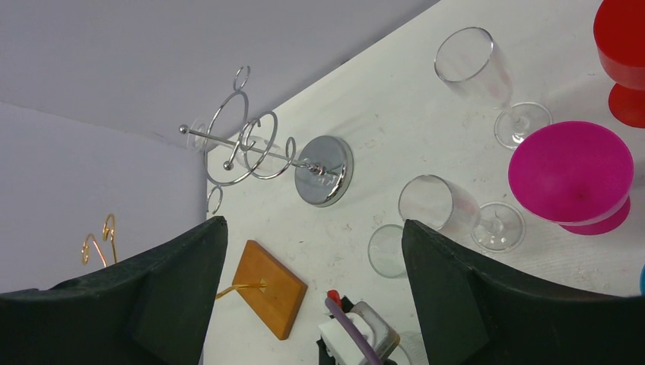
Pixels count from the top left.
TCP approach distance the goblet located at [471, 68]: 20.3 centimeters
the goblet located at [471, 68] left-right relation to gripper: Right
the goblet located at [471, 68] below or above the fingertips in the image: Above
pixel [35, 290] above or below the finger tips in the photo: Below
